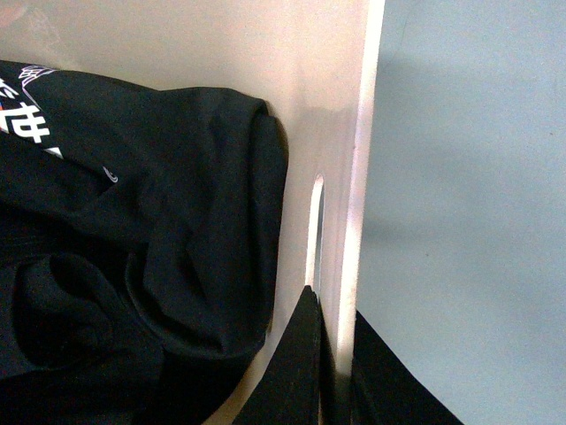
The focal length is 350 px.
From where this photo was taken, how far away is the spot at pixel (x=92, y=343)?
0.241 meters
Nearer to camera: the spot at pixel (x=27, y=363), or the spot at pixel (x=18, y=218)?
the spot at pixel (x=27, y=363)
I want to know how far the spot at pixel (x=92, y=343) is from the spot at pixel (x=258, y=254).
0.138 meters
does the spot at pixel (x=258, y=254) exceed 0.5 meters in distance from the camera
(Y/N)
N
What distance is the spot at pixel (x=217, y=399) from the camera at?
0.240 meters
